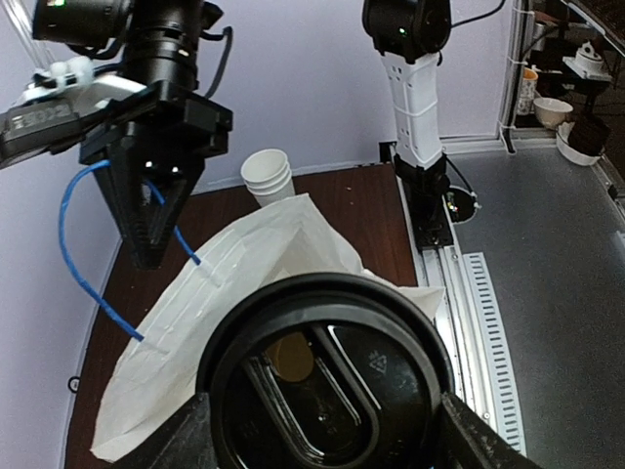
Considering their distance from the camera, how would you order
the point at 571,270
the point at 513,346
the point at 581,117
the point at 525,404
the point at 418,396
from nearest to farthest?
the point at 418,396 → the point at 525,404 → the point at 513,346 → the point at 571,270 → the point at 581,117

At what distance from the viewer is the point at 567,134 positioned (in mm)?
619

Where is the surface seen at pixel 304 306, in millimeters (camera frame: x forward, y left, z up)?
(93, 5, -18)

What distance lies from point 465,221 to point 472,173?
142 millimetres

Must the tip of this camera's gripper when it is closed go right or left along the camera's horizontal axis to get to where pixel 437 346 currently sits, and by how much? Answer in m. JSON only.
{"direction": "right", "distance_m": 0.036}

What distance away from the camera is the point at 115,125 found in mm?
159

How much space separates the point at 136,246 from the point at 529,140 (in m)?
0.856

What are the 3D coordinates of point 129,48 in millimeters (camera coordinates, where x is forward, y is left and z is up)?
(169, 129, 132)

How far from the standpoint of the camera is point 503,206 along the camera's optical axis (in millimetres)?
590

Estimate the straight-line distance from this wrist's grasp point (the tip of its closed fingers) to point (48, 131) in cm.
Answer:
16.7

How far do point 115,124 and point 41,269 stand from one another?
617 mm

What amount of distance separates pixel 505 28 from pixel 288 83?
1.552ft

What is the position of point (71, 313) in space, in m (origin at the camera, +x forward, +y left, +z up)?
(0.598, 0.574, -0.158)

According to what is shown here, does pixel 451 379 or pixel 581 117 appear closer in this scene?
pixel 451 379

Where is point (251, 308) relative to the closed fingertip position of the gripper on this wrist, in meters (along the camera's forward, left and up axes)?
(0.007, 0.023, 0.033)

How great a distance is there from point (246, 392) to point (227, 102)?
70.7 cm

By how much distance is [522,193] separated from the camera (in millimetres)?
598

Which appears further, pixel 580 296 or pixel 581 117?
pixel 581 117

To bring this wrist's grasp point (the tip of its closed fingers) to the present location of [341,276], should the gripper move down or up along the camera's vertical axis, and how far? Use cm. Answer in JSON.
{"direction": "up", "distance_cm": 4.3}

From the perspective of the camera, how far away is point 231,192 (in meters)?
0.771

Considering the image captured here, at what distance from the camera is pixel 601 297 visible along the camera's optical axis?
430mm

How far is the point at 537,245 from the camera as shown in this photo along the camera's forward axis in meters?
0.522

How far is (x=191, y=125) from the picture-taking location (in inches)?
6.60

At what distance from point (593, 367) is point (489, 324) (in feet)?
0.655

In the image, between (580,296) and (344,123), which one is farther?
(344,123)

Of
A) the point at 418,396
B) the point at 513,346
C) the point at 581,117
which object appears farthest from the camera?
the point at 581,117

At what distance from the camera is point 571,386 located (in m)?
0.369
